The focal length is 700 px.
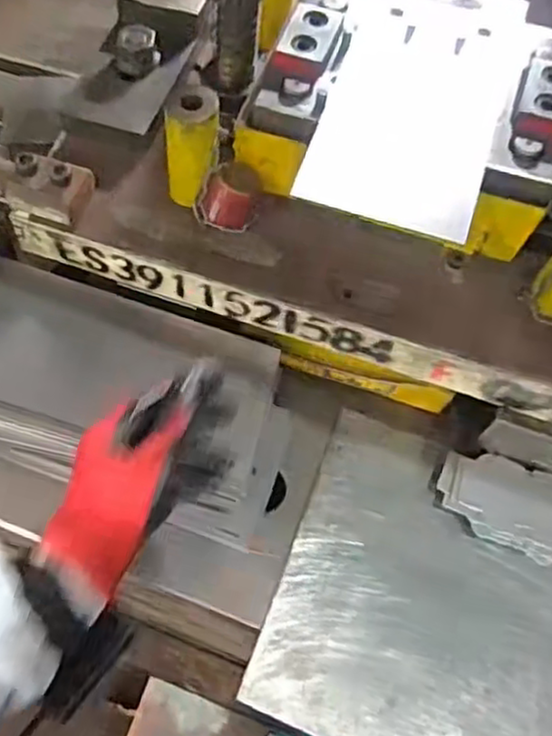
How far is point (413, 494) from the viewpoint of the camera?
62.1 centimetres

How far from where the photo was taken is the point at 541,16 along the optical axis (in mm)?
1243

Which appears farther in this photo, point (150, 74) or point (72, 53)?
point (72, 53)

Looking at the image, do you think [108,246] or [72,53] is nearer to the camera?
[108,246]

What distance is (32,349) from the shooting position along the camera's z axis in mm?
561

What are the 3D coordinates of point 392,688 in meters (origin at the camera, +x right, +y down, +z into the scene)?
(0.086, 0.246, 0.563)

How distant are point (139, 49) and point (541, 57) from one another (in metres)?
0.328

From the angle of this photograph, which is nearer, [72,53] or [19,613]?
[19,613]

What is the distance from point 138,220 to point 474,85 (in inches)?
11.03

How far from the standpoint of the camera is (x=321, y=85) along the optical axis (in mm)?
536

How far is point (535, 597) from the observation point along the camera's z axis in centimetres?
59.0

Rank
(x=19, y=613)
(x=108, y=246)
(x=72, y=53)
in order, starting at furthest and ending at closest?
(x=72, y=53) > (x=108, y=246) > (x=19, y=613)

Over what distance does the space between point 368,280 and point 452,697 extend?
32.6 cm

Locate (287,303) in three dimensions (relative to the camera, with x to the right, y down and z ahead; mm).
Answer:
(6, -52, 550)

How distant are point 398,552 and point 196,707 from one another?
82.0 centimetres

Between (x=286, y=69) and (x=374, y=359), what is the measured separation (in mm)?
235

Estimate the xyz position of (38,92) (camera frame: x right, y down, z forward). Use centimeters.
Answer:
(-26.2, -30.2, 72.9)

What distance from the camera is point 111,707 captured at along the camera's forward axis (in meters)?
1.256

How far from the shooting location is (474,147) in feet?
1.697

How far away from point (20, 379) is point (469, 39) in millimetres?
452

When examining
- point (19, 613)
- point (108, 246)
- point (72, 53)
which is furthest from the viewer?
point (72, 53)

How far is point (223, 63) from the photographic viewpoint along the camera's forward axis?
580mm

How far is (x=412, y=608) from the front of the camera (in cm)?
58.7
